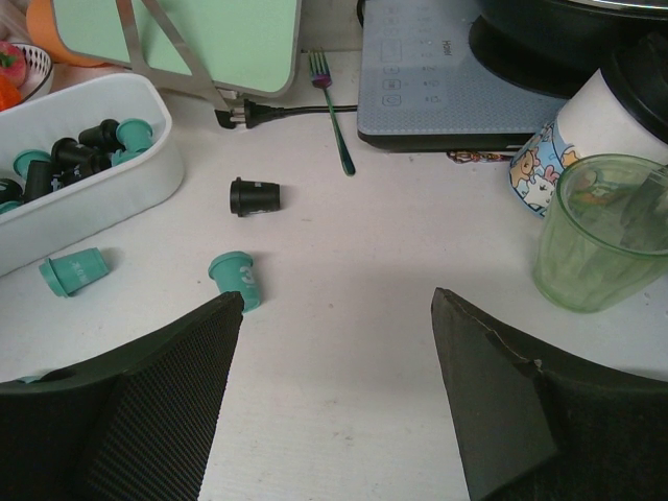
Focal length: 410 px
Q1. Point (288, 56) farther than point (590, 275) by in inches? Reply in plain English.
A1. Point (288, 56) is farther by 5.1 inches.

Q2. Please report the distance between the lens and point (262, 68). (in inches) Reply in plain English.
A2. About 15.8 inches.

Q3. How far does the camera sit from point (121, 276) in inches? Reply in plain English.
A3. Maybe 14.0 inches.

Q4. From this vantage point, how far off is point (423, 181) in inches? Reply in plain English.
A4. Point (423, 181) sits about 15.4 inches away.

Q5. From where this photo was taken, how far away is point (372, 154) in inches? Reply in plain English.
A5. Maybe 16.4 inches.

